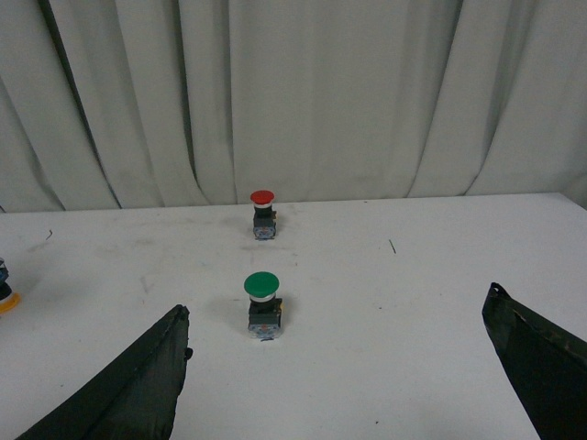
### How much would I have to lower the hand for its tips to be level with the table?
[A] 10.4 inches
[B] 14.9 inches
[A]

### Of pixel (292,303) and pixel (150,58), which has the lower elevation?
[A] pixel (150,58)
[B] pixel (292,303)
[B]

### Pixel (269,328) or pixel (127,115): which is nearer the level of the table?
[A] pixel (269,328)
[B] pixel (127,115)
[A]

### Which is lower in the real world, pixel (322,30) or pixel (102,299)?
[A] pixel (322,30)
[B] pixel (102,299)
[B]

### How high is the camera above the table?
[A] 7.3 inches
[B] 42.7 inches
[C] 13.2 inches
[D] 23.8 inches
[C]

